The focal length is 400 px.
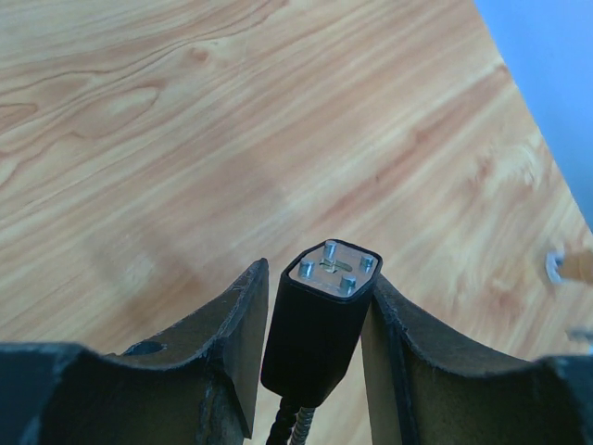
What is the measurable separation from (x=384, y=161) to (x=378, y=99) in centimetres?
4.4

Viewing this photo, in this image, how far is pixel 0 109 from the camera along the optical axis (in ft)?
0.554

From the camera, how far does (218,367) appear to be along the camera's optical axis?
7.0cm

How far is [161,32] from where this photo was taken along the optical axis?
0.206m

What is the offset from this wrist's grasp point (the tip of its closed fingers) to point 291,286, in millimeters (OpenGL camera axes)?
(-8, 4, 57)

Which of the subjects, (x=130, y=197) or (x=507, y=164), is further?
(x=507, y=164)

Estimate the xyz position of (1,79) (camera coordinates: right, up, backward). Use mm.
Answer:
(-121, 59, -171)

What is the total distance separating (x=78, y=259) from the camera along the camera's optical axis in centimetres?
17.4

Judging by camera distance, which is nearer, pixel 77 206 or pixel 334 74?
pixel 77 206

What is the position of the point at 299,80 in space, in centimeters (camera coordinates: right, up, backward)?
(0.2, 8.6, -24.2)

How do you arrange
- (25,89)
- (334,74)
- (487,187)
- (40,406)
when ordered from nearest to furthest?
(40,406), (25,89), (334,74), (487,187)

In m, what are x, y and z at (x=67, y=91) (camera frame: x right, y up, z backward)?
(-0.101, 0.058, -0.182)

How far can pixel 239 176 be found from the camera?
0.214 meters

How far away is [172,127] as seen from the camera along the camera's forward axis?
0.201 meters

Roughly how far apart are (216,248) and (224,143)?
56 mm

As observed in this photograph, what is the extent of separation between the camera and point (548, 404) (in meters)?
0.034

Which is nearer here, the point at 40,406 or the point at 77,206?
the point at 40,406

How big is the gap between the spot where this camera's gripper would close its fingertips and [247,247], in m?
0.069

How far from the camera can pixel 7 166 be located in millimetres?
167

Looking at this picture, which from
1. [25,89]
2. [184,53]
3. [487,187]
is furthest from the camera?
[487,187]

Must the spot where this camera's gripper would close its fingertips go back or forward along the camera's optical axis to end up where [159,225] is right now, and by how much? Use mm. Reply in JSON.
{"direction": "forward", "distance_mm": 42}

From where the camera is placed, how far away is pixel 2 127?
0.168 metres

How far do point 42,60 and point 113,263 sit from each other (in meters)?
0.093

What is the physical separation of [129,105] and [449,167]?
0.219 metres

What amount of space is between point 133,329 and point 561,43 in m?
0.438

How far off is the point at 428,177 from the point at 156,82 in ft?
0.612

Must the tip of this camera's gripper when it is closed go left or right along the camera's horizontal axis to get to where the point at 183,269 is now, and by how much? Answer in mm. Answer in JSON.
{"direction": "left", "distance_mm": 60}
